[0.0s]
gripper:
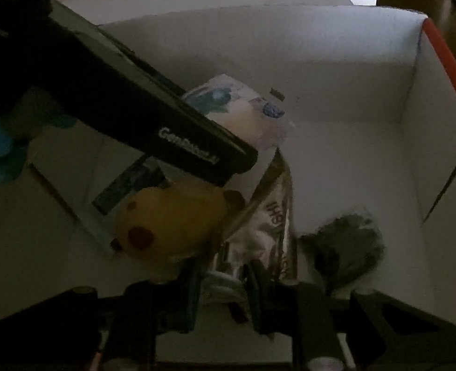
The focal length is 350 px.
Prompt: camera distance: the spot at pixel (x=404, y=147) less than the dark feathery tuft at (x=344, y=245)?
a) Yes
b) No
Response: b) No

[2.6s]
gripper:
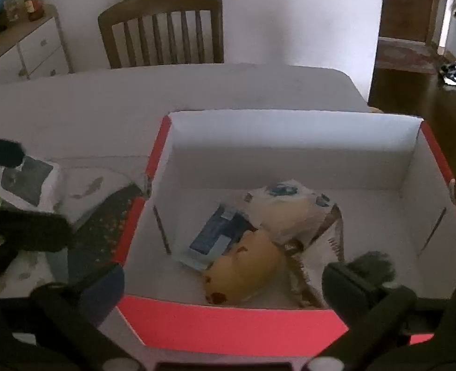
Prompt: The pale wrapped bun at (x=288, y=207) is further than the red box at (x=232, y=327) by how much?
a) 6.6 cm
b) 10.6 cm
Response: b) 10.6 cm

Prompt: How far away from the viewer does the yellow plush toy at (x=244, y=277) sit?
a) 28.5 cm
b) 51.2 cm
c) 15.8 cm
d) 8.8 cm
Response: a) 28.5 cm

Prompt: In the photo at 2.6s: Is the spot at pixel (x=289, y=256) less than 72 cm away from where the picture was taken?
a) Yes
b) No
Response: a) Yes

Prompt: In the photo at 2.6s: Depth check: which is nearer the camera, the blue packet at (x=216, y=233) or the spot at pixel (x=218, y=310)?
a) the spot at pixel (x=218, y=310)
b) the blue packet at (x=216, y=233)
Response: a) the spot at pixel (x=218, y=310)

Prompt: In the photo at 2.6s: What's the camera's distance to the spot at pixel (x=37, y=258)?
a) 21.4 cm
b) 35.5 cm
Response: b) 35.5 cm

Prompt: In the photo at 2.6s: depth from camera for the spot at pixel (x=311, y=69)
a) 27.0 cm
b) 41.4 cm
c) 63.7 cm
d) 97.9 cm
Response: c) 63.7 cm

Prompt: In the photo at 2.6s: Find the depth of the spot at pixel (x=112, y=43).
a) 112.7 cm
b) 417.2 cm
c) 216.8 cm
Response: a) 112.7 cm

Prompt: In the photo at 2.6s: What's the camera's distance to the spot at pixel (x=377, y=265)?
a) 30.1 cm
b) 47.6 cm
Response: a) 30.1 cm

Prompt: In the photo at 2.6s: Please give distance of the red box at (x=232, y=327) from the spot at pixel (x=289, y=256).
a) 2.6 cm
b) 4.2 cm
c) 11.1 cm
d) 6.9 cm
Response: c) 11.1 cm

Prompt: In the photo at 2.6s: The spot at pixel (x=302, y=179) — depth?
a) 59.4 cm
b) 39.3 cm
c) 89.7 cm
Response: b) 39.3 cm

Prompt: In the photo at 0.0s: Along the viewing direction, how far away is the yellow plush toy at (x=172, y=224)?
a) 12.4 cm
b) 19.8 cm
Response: b) 19.8 cm

